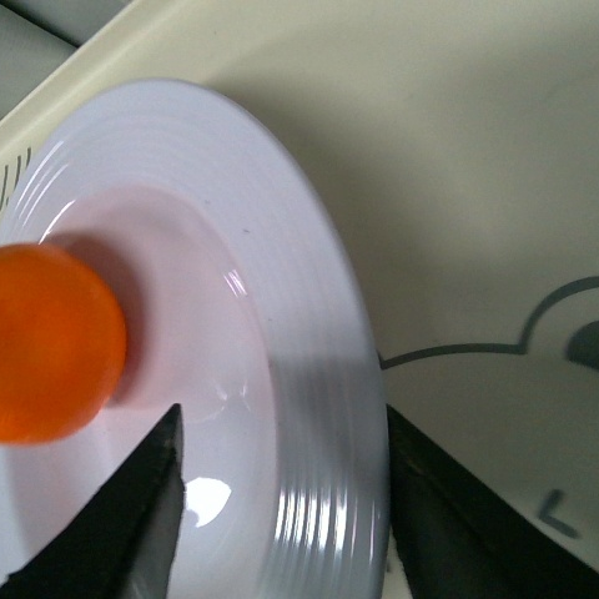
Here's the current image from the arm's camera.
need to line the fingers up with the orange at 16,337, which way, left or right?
Left

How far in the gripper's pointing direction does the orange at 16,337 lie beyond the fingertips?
Roughly 4.5 cm

